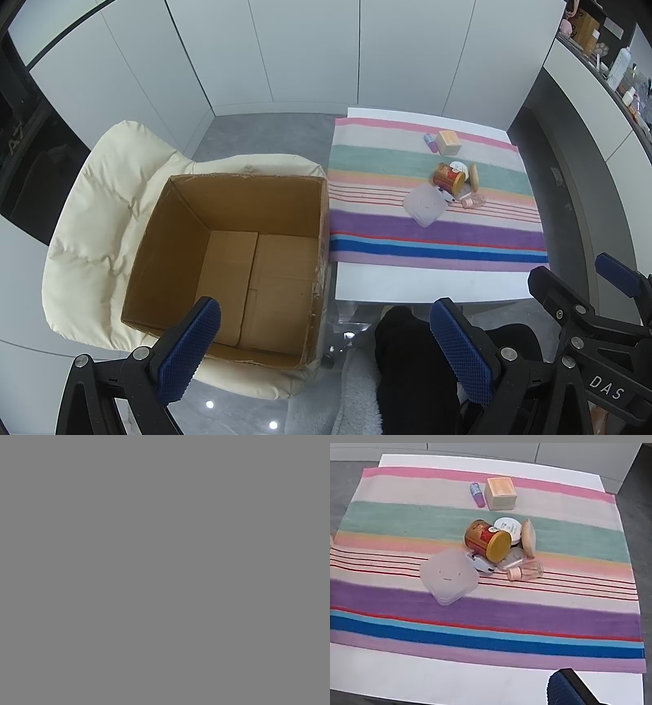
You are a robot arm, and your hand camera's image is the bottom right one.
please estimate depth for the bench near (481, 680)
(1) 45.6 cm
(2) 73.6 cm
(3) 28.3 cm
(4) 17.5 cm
(1) 45.6 cm
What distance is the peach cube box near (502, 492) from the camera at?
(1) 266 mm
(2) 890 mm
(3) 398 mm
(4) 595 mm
(4) 595 mm
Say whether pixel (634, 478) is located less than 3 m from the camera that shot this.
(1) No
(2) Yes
(2) Yes
